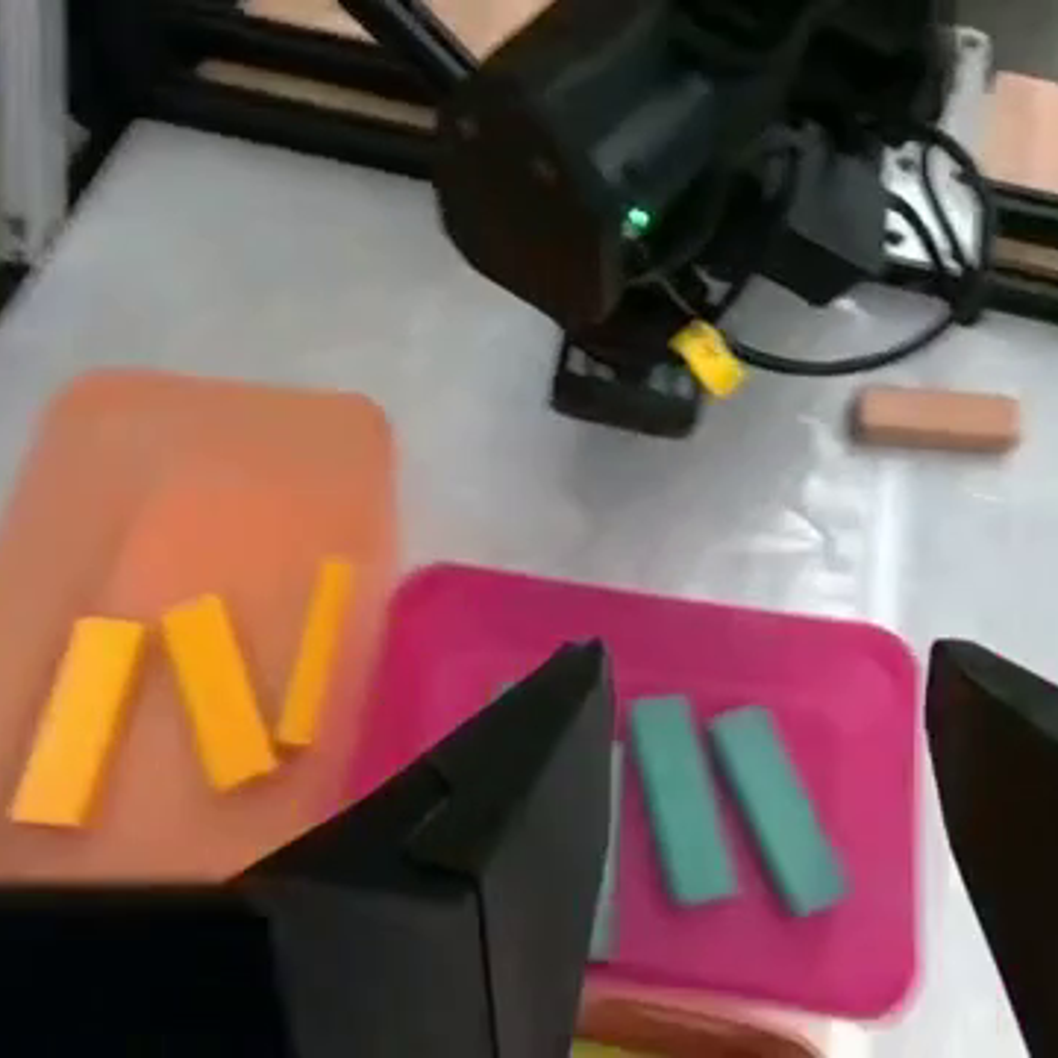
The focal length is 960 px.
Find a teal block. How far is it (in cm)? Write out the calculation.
Location: (756, 762)
Endpoints: (731, 711), (824, 910)
Size in pixels = √((824 − 731)² + (910 − 711)²) = 220 px
True size ≈ 8.0 cm
Distance = focal length × true size ÷ size in pixels = 960 × 8.0 ÷ 220 = 34.9 cm
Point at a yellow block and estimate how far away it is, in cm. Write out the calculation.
Location: (57, 792)
Endpoints: (44, 824), (115, 621)
Size in pixels = √((115 − 44)² + (824 − 621)²) = 215 px
True size ≈ 7.7 cm
Distance = focal length × true size ÷ size in pixels = 960 × 7.7 ÷ 215 = 34.4 cm
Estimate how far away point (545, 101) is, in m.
0.221
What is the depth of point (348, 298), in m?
0.473
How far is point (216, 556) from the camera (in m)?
0.404
